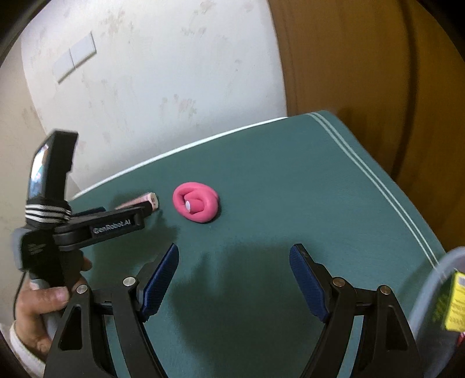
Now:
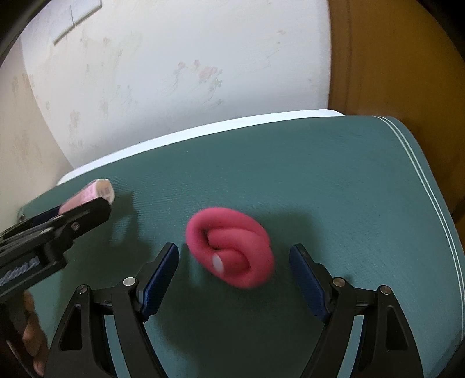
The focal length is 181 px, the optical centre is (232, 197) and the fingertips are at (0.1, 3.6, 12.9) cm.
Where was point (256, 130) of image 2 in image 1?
[224, 139]
